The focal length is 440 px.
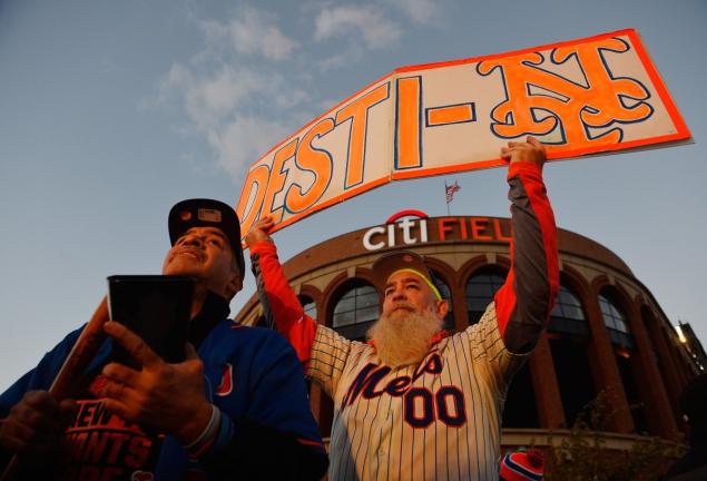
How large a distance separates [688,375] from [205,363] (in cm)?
3041

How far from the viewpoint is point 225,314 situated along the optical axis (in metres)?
2.17

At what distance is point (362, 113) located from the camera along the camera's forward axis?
390 centimetres

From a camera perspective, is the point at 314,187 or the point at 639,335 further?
the point at 639,335

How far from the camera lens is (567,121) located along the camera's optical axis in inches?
119

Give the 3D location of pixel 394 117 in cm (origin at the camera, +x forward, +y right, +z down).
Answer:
(358, 34, -101)

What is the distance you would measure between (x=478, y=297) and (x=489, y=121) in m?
16.4

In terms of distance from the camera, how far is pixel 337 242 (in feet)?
70.5

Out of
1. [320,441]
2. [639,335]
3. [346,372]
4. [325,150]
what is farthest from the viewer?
[639,335]

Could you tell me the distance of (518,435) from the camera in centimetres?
1495

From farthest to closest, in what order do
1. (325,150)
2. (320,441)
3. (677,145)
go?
(325,150)
(677,145)
(320,441)

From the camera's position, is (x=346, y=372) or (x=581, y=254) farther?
(x=581, y=254)

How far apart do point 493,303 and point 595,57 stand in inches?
84.2

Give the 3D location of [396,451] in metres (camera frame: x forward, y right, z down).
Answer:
(2.54, 0.25, 1.23)

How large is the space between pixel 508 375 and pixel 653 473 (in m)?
14.6

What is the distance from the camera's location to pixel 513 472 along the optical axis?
468 cm

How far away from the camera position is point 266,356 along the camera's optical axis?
1.80m

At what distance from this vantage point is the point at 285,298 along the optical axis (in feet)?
11.4

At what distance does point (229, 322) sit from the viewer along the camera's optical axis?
2.17 meters

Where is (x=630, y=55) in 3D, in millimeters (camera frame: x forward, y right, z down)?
(3332, 2121, -1418)

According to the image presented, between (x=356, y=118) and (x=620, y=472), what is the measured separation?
47.6 feet

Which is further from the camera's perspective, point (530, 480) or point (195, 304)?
point (530, 480)

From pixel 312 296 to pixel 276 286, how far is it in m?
17.0
